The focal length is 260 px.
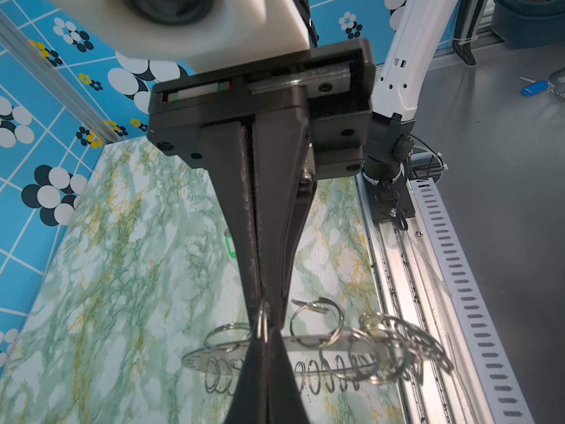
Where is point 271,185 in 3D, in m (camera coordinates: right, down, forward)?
(-0.005, -0.010, 0.101)

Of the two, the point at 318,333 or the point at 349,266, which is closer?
the point at 318,333

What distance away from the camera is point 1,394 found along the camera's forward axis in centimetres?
45.3

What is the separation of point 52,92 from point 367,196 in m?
0.828

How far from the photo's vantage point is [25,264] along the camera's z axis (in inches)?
21.35

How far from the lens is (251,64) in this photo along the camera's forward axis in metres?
0.106

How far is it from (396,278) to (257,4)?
1.447 ft

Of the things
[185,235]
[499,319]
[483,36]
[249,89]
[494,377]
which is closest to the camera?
[249,89]

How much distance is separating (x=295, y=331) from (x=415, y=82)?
0.380 metres

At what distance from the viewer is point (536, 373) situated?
358mm

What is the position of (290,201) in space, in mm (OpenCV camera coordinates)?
(3, -4, 102)

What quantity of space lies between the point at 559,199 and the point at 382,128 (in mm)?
300

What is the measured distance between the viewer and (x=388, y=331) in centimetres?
39.2

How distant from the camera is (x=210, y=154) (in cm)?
10.5

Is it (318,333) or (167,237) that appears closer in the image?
(318,333)

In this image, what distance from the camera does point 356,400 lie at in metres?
0.374

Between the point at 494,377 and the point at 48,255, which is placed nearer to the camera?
the point at 494,377

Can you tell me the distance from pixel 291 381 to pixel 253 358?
13 mm

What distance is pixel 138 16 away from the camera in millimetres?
57

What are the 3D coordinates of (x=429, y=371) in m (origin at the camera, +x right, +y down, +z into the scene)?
(0.190, 0.194, 0.376)

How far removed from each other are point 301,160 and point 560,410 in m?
0.450

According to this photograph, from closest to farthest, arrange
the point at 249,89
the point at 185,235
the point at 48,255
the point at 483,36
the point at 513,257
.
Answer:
the point at 249,89
the point at 513,257
the point at 185,235
the point at 48,255
the point at 483,36

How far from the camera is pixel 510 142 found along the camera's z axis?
0.507 m
